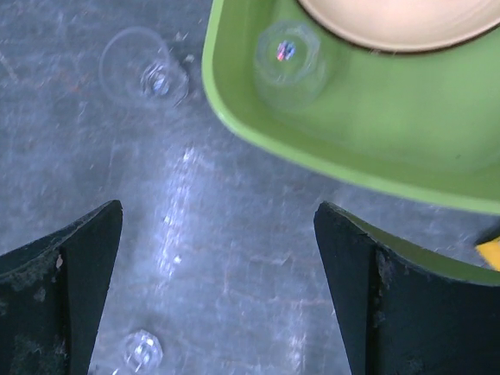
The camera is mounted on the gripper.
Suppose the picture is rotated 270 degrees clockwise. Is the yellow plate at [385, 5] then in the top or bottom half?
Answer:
top
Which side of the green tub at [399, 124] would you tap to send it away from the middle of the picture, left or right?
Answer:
left
